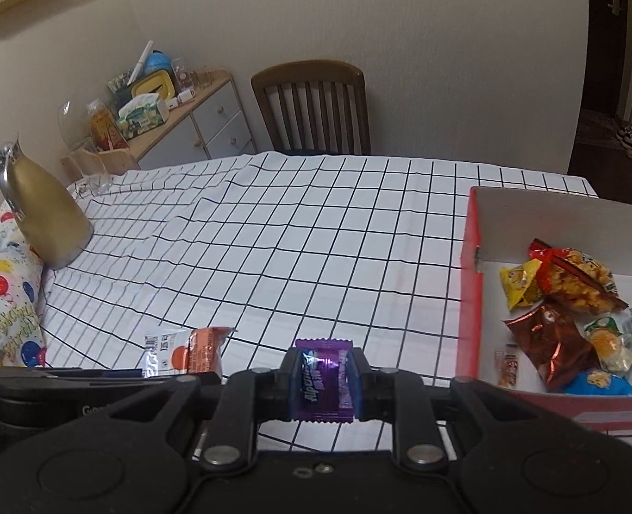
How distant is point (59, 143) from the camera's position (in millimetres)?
824

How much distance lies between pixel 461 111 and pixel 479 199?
3.080ft

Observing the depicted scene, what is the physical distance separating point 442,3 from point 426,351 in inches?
41.28

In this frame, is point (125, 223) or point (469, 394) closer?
point (469, 394)

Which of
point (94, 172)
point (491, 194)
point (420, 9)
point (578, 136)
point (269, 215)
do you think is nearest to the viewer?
point (491, 194)

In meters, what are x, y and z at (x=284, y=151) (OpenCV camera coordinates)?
(-0.128, -0.426, 1.346)

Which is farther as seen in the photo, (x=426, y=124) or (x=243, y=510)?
(x=426, y=124)

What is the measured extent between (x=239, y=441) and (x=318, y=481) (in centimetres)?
1.8

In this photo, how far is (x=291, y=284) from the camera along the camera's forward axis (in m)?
0.42

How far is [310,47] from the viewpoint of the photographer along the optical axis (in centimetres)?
104.5

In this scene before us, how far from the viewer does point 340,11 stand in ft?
3.01

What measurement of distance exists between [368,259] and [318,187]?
0.18m

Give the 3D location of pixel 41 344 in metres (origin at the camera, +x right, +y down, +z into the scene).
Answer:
(-0.463, 0.138, 0.429)

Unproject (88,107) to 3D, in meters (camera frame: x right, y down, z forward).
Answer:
(-0.637, -0.427, 0.746)

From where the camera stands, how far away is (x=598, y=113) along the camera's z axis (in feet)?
6.42

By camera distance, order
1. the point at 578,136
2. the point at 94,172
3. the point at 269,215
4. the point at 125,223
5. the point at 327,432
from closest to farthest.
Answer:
the point at 327,432 → the point at 269,215 → the point at 125,223 → the point at 94,172 → the point at 578,136

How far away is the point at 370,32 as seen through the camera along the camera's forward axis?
0.95 metres

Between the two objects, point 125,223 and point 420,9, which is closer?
point 125,223

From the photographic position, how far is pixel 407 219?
18.07 inches

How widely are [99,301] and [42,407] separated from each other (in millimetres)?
461

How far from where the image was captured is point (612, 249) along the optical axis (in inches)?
11.65

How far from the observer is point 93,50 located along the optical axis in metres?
0.88

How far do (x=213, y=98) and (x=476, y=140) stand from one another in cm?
95.6
